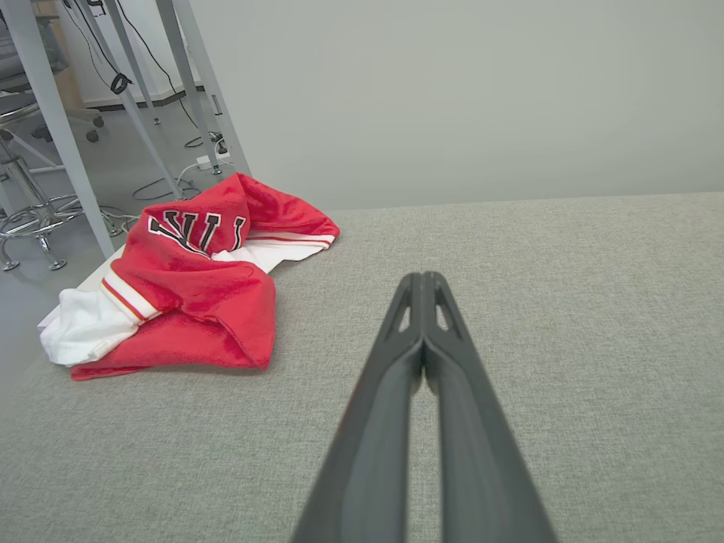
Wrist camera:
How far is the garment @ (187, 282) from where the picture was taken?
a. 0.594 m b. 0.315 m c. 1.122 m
b
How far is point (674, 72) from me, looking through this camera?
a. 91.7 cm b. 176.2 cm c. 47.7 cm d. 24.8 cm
c
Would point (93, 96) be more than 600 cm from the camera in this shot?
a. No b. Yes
a
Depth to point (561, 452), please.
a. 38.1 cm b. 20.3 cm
b
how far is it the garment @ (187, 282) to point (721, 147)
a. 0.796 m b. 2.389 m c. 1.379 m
a
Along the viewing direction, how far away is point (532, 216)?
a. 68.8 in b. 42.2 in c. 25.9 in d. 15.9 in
d
